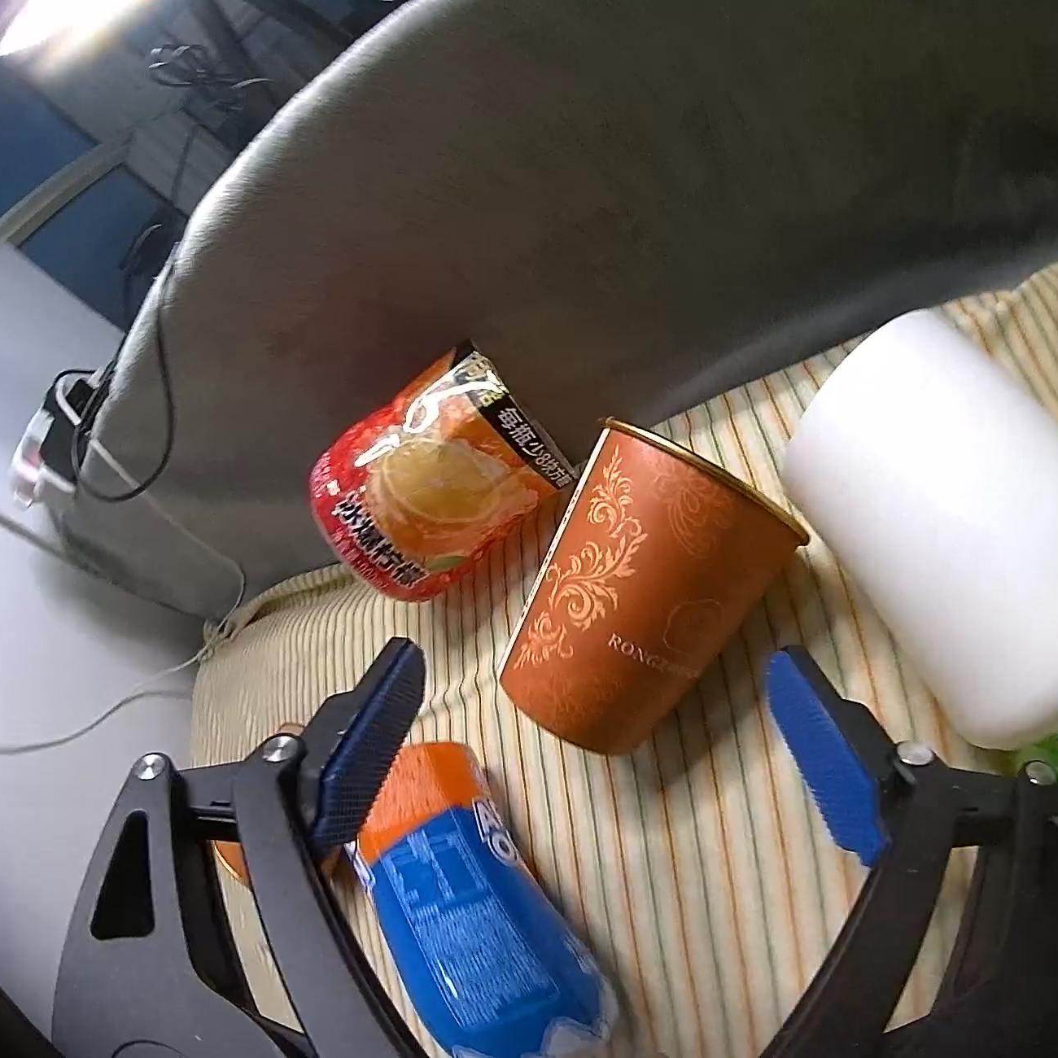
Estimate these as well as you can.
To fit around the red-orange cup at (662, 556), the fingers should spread 5.2 cm.
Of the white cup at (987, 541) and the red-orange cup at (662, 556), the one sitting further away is the red-orange cup.
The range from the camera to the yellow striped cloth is 13.3 cm.
